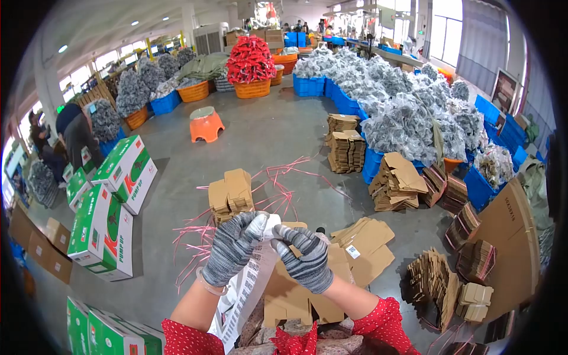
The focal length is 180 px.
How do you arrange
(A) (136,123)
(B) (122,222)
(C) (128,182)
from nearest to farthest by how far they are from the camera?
(B) (122,222), (C) (128,182), (A) (136,123)

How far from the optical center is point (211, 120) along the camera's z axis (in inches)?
62.16

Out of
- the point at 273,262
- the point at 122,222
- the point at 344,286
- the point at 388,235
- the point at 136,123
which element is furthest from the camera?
the point at 136,123

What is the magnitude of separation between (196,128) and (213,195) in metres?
0.993

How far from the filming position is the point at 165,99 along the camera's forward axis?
7.090ft

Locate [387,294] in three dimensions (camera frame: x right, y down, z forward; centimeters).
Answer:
(55.9, 63.0, 69.6)

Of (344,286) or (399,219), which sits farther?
(399,219)

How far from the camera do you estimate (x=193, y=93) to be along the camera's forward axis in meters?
2.254

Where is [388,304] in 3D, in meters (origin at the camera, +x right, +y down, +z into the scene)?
(0.226, 0.275, 0.269)

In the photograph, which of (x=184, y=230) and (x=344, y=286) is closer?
(x=344, y=286)

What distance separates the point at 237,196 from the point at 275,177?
1.382 ft

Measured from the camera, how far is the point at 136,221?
104.4 cm

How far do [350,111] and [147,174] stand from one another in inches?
78.88

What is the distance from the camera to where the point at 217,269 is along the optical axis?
0.232 meters

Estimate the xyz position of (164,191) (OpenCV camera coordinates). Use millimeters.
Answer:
(-950, 124, 1248)

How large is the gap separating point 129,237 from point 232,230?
4.125 feet

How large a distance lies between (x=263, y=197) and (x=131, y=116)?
2342 millimetres

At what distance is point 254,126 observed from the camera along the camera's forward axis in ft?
6.014

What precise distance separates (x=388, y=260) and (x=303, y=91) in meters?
2.166

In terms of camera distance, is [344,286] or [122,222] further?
[122,222]

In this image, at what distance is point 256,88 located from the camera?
2237 millimetres

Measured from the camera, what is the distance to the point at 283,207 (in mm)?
1144

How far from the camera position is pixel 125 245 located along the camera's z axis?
2.657 feet
